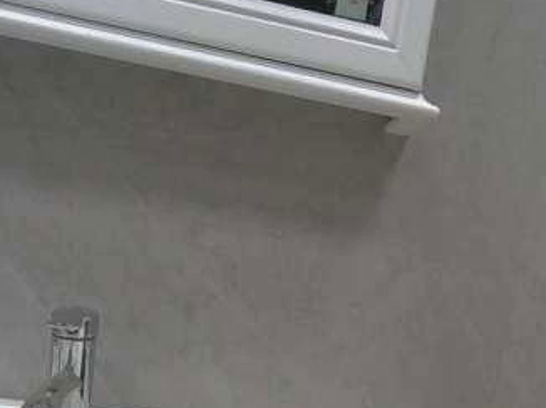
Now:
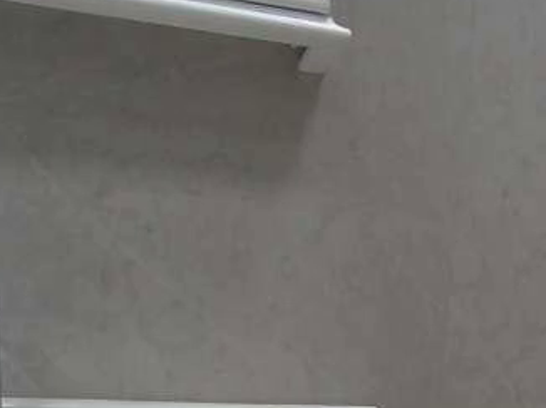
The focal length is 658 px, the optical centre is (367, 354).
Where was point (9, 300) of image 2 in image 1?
[104, 322]
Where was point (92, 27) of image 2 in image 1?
[202, 83]
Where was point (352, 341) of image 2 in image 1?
[408, 385]
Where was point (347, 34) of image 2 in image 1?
[435, 111]
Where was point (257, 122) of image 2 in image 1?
[341, 177]
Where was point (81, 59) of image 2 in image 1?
[189, 110]
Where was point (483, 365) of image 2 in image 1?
out of view
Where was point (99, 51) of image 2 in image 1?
[206, 104]
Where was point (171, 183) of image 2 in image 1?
[258, 227]
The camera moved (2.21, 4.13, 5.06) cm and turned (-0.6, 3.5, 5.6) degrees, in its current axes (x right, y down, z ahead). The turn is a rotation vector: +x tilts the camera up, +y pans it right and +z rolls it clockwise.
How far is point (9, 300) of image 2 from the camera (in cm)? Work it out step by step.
Match in image 1: (104, 322)
Lens distortion: small
Corrected for the turn = (104, 322) rotated by (0.6, -3.5, -5.6) degrees = (54, 343)
Disparity in x = 54 − 9 = 45 px
Pixels from centre = 54 − 367 = -313 px
Depth = (focal length × move right − pixels from centre × move ahead) / disparity = (658 × 2.21 − (-313) × 5.06) / 45 = (1454.18 − (-1583.78)) / 45 = 3037.96 / 45 = 67.5 cm
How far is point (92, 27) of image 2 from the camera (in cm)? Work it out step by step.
Match in image 1: (202, 83)
Lens distortion: small
Corrected for the turn = (202, 83) rotated by (0.6, -3.5, -5.6) degrees = (131, 90)
Disparity in y = 90 − 27 = 63 px
Pixels from centre = 90 − 354 = -264 px
Depth = (focal length × move down − pixels from centre × move ahead) / disparity = (658 × 4.13 − (-264) × 5.06) / 63 = (2717.54 − (-1335.84)) / 63 = 4053.38 / 63 = 64.3 cm
